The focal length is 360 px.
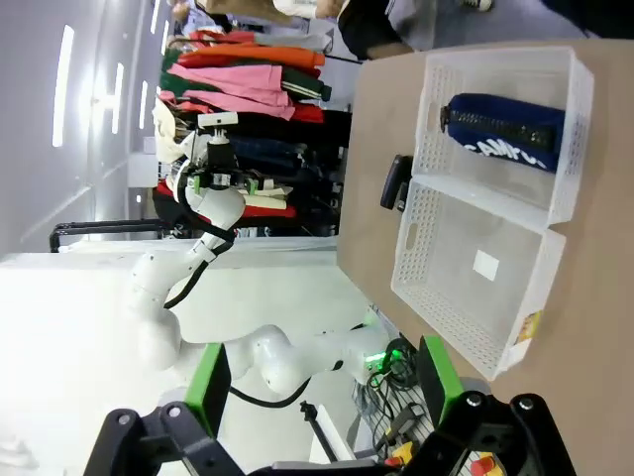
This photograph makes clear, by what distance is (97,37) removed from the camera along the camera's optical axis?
9.862 ft

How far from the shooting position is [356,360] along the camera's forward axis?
39.53 inches

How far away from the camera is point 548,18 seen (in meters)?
1.01

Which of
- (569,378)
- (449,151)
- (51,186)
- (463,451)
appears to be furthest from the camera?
(51,186)

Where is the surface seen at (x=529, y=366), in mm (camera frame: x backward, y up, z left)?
(-433, -175, -303)

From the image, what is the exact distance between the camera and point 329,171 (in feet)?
11.24

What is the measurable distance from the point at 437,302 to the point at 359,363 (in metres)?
0.48

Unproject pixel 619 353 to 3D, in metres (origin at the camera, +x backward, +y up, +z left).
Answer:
(-0.299, -0.128, -0.352)

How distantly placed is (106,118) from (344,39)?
3634 mm

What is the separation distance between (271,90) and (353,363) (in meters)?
1.32

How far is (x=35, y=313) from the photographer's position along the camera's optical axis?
1.61 m

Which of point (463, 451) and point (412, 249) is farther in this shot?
point (412, 249)

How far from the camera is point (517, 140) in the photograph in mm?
366

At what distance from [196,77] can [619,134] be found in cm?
176.6

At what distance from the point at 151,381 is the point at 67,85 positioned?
2.66m

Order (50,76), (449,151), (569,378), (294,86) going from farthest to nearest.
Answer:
1. (50,76)
2. (294,86)
3. (449,151)
4. (569,378)

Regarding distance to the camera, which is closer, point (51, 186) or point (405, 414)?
point (405, 414)

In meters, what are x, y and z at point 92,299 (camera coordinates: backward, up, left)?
(-1.707, -0.309, 1.249)

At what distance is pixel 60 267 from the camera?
1.62 metres

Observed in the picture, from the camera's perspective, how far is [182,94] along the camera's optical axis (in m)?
1.65

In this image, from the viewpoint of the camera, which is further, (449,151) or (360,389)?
(360,389)

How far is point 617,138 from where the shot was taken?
29.9 centimetres

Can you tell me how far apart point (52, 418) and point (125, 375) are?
0.82m
